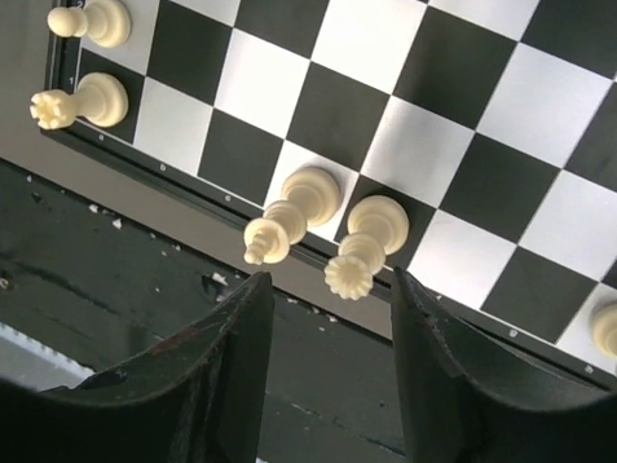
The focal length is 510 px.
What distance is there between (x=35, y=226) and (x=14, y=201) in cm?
2.0

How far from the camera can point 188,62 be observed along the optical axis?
22.0 cm

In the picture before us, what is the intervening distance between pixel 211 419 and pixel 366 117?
0.150m

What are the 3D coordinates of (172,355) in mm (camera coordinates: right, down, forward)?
(-23, 21, 88)

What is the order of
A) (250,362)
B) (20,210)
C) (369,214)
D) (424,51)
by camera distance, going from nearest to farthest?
(250,362) < (424,51) < (369,214) < (20,210)

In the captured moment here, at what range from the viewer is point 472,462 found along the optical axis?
6.0cm

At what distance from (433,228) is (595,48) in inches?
3.52

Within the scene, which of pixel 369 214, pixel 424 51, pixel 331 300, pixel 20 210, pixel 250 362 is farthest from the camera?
pixel 20 210

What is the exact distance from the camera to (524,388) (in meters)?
0.068

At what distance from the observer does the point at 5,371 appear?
0.372 m

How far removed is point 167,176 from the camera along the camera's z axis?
0.247m

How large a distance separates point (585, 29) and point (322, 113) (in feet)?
0.332

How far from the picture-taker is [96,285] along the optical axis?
0.313m

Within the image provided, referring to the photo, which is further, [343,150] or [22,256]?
[22,256]

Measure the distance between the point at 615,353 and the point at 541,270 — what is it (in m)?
0.041

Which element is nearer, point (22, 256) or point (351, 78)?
point (351, 78)

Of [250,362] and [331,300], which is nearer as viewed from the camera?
[250,362]

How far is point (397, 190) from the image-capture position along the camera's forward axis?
0.209 meters

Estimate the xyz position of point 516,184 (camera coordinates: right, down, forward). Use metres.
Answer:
(0.081, -0.018, 0.191)

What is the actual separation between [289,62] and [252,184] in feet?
0.188

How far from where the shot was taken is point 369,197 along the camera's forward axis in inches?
8.43

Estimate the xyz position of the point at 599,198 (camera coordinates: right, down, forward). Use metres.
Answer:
(0.110, -0.012, 0.183)

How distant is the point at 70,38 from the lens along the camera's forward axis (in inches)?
9.28
